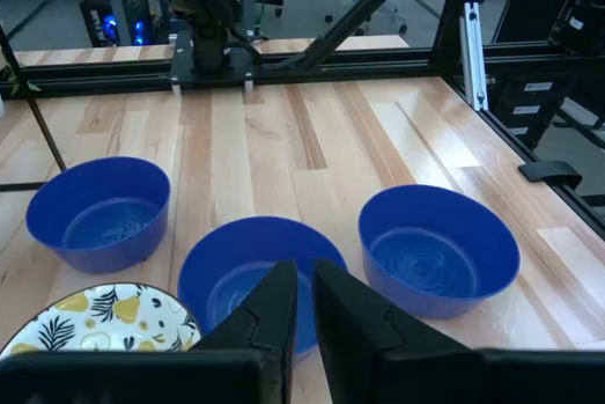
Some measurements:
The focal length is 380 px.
[request] How broad is the blue bowl at (96, 215) (cm)?
[reply] Approximately 11.8 centimetres
